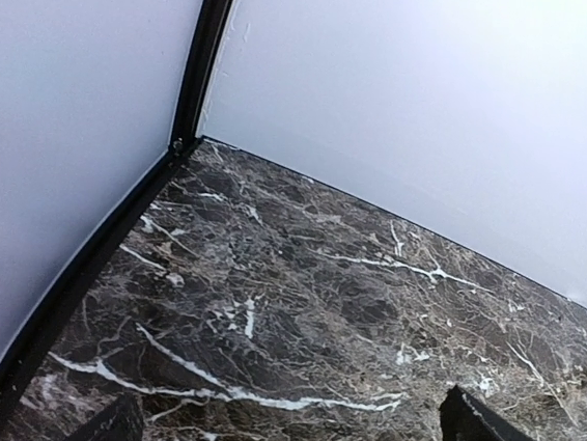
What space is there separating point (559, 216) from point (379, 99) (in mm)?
367

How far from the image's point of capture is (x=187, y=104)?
0.46 m

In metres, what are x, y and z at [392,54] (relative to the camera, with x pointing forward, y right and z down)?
(0.403, 0.125, -0.208)

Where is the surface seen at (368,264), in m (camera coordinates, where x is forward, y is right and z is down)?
(0.399, 0.086, 0.049)

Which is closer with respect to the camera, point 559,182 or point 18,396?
point 18,396

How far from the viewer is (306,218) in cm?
41.9

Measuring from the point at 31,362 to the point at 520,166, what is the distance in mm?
615

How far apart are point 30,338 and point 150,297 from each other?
11.4 cm

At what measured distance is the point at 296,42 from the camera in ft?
1.36

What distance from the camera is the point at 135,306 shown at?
0.26 m

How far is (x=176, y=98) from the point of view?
0.44 m

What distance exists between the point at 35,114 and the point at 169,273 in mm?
171

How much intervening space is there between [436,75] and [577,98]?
0.732 ft

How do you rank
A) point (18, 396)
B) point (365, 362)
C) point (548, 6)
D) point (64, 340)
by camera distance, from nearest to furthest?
point (18, 396), point (64, 340), point (365, 362), point (548, 6)

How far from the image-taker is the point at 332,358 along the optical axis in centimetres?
28.9

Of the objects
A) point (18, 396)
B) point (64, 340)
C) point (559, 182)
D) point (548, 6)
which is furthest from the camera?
point (559, 182)

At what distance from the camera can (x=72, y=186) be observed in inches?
10.23

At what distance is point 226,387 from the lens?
0.774 feet

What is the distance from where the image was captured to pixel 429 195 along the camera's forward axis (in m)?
0.51

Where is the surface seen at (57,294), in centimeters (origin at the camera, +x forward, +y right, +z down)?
(26.8, -21.3, 6.6)

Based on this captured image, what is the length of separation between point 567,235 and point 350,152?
42.1cm

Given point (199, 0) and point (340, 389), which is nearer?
point (340, 389)

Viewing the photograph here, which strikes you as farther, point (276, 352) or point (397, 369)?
point (397, 369)
